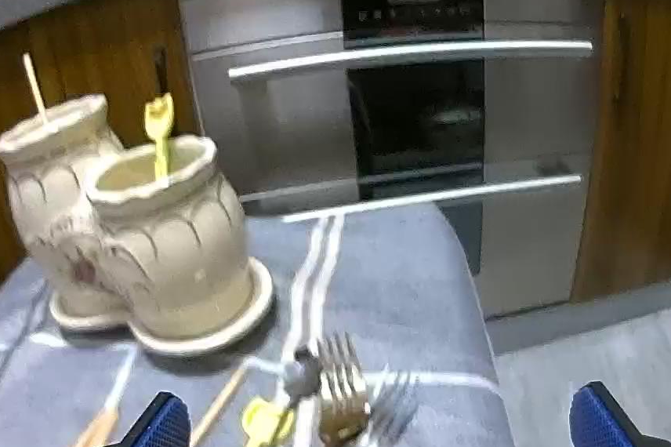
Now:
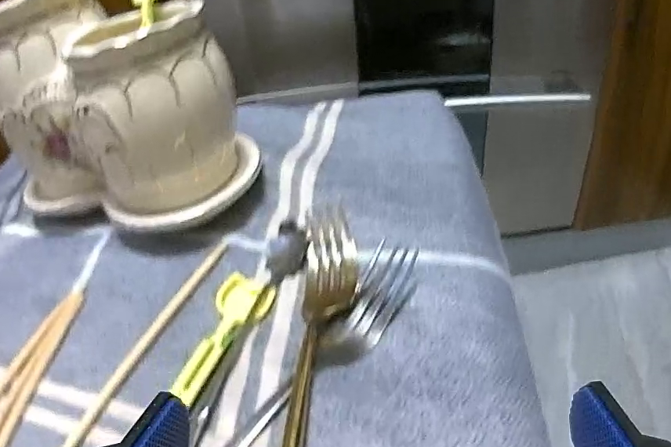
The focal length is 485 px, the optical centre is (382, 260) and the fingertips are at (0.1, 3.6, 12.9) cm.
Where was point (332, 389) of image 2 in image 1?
out of view
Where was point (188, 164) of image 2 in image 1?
[208, 294]
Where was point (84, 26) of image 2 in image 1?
[103, 159]
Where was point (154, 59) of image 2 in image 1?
[175, 206]
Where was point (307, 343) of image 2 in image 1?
out of view
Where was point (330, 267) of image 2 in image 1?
[342, 396]
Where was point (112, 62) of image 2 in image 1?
[137, 210]
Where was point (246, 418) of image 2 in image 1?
out of view
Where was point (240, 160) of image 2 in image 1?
[254, 285]
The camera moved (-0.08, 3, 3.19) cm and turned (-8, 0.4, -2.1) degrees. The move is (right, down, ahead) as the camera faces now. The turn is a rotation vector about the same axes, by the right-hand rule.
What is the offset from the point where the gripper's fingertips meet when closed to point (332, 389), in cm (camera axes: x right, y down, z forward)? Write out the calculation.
Same point in image 1: out of view, so can't triangulate
Estimated depth ≈ 18.2 cm
Right of the camera ≈ -1.9 cm
Down from the camera ≈ 5.0 cm
Offset = (right, down, depth) - fingertips = (-1.9, 5.0, 18.2) - (0.1, 3.6, 12.9) = (-2.0, 1.4, 5.3) cm
Between the fingers? no
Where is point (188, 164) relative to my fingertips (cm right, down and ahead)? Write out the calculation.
Same point in image 1: (208, 294)
Lens distortion: too large to triangulate
Estimated depth ≈ 23.1 cm
Right of the camera ≈ -9.9 cm
Down from the camera ≈ -4.9 cm
Offset = (right, down, depth) - fingertips = (-9.9, -4.9, 23.1) - (0.1, 3.6, 12.9) = (-10.0, -8.5, 10.2) cm
Between the fingers? no
